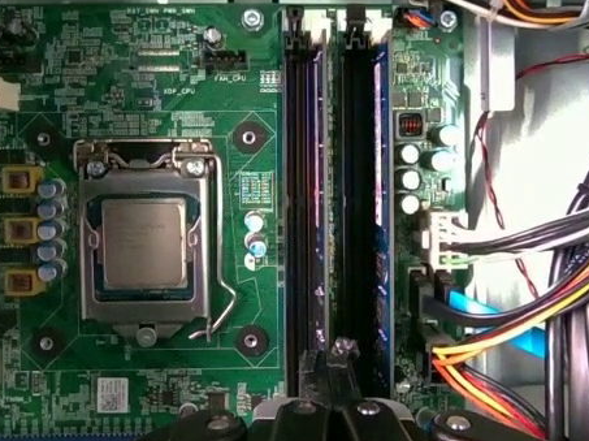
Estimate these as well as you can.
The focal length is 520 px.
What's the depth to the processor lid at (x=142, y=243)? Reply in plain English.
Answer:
I'd estimate 7.2 inches.
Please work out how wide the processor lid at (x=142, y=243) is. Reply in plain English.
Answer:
Something like 1.2 inches.
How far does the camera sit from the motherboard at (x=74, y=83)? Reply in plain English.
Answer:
Maybe 7.4 inches.
